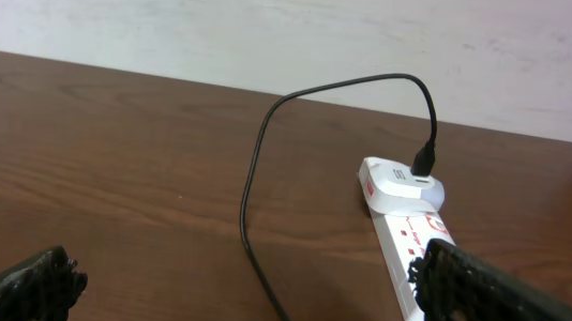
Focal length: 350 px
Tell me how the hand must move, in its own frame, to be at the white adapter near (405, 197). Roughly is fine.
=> 16 cm to the right; 11 cm down; 21 cm forward.
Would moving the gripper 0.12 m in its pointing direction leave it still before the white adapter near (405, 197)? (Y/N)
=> Y.
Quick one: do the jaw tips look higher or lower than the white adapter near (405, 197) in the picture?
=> Lower.
